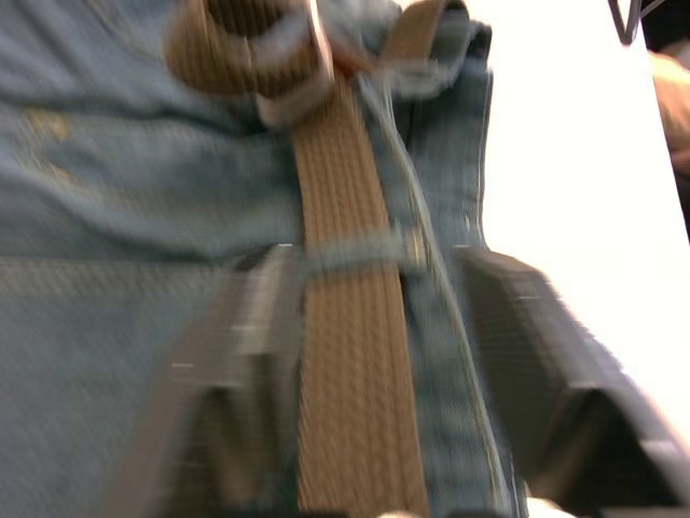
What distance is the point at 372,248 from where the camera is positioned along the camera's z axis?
127mm

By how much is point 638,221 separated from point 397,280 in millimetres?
228

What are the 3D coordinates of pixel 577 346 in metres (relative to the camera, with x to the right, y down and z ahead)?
(0.034, 0.013, 0.062)

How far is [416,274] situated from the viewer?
130 millimetres

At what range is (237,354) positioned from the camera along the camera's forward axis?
6.1cm

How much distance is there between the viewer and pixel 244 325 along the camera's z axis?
65 millimetres

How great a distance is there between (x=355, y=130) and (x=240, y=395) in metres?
0.112

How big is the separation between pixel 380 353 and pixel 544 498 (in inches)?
2.03

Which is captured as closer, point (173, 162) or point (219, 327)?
point (219, 327)

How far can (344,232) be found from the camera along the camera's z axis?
13.2 cm

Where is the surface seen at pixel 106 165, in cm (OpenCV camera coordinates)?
(-8.5, -3.2, 14.9)

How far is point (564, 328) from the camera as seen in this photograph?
6.4 centimetres

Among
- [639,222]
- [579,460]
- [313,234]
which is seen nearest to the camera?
[579,460]

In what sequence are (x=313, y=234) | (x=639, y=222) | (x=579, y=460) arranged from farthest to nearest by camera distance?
(x=639, y=222) > (x=313, y=234) > (x=579, y=460)

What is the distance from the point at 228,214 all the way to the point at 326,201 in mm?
35

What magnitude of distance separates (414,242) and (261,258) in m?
0.066

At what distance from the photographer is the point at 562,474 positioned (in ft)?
0.210

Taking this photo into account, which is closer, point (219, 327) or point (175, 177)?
point (219, 327)

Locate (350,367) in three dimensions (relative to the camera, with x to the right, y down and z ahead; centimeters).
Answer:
(0.1, 2.9, 11.0)

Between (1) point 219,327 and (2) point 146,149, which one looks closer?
(1) point 219,327

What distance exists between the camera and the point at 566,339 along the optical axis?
0.063 meters

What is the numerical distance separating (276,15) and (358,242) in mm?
81

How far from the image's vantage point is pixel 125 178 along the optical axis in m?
0.148
